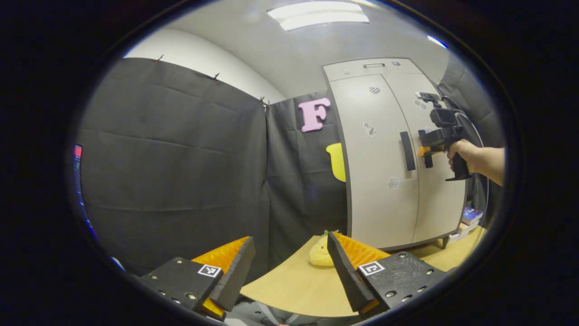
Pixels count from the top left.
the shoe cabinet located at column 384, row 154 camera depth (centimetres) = 45
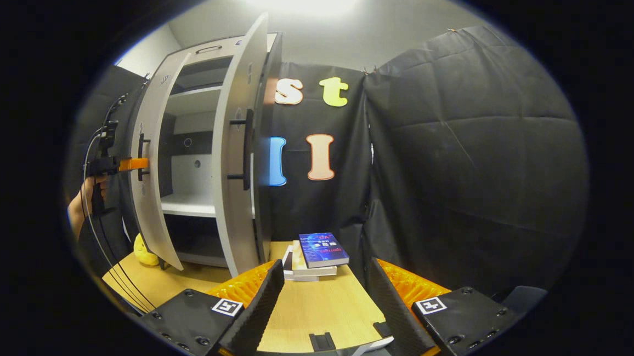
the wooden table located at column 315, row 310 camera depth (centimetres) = 35
